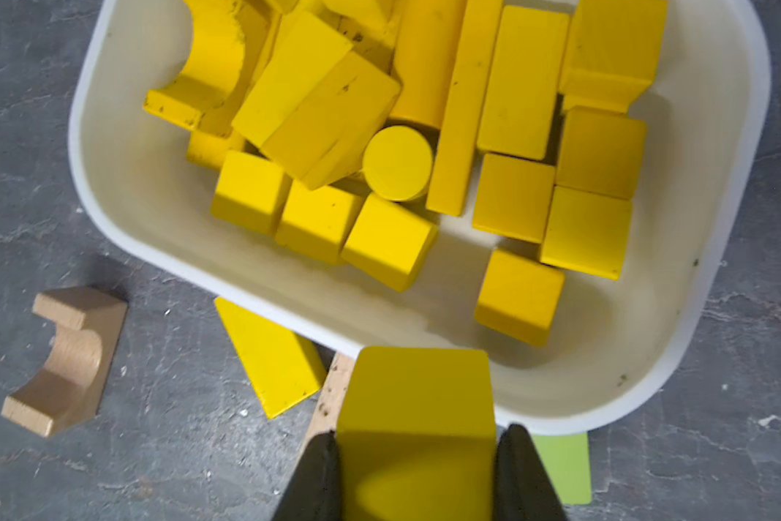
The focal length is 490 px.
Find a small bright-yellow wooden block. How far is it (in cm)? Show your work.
Position in the image: (414, 399)
Opposite edges: (341, 473), (493, 473)
Size in the image = 493 − 341 = 152 px
True size ≈ 2.6 cm
Distance = focal length × true size ÷ size in the image = 490 × 2.6 ÷ 152 = 8.4 cm
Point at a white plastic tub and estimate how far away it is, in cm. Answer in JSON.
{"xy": [727, 34], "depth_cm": 16.4}
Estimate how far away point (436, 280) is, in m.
0.232
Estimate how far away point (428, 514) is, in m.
0.083
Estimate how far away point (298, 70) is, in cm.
22.2
